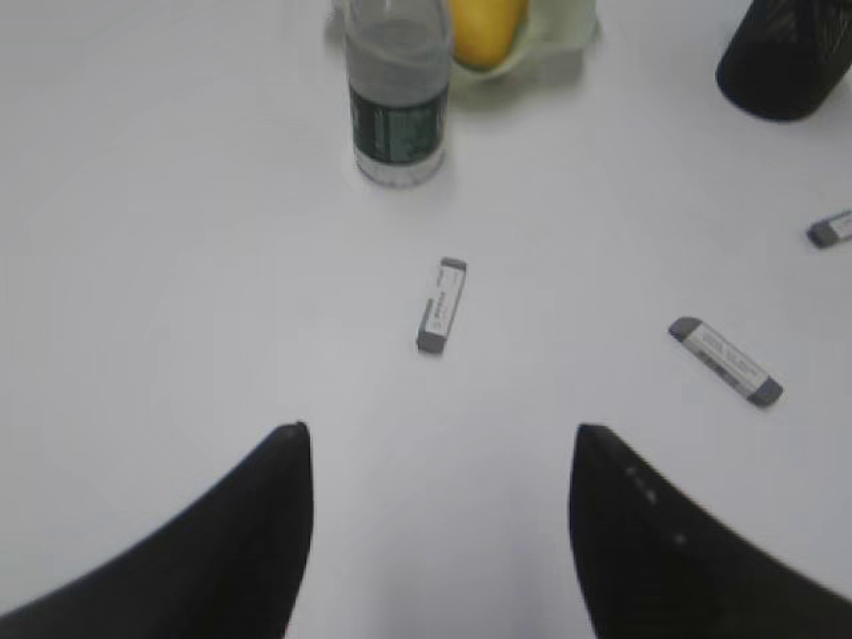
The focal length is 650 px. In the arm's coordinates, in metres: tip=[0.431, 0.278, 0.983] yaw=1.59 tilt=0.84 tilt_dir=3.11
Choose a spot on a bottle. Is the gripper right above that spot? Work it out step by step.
Bottle: pixel (397, 39)
Going straight down, the gripper lands at: (404, 571)
Offset right in the picture: about -0.012 m
Offset up in the picture: about 0.244 m
Picture right, in the arm's axes = (cos(yaw), sin(yaw)) = (cos(1.59), sin(1.59)) = (-0.019, 1.000)
Picture up, in the arm's axes = (-sin(yaw), cos(yaw)) = (-1.000, -0.019)
Move = offset right * picture right + offset up * picture up = -0.012 * (-0.019, 1.000) + 0.244 * (-1.000, -0.019) = (-0.244, -0.017) m
Target = tip + move = (0.431, 0.278) + (-0.244, -0.017) = (0.187, 0.261) m
Length of the move = sqrt((-0.244)^2 + (-0.017)^2) = 0.245 m
Lined up (within 0.02 m)? 0.245 >= 0.02, so no
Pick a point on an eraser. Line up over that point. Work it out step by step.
Eraser: pixel (723, 358)
Going straight down, the gripper lands at: (404, 571)
Offset right in the picture: about 0.172 m
Offset up in the picture: about 0.111 m
Picture right, in the arm's axes = (cos(yaw), sin(yaw)) = (cos(1.59), sin(1.59)) = (-0.019, 1.000)
Picture up, in the arm's axes = (-sin(yaw), cos(yaw)) = (-1.000, -0.019)
Move = offset right * picture right + offset up * picture up = 0.172 * (-0.019, 1.000) + 0.111 * (-1.000, -0.019) = (-0.114, 0.170) m
Target = tip + move = (0.431, 0.278) + (-0.114, 0.170) = (0.317, 0.448) m
Length of the move = sqrt((-0.114)^2 + 0.170^2) = 0.205 m
Lined up already (within 0.02 m)? 0.205 >= 0.02, so no
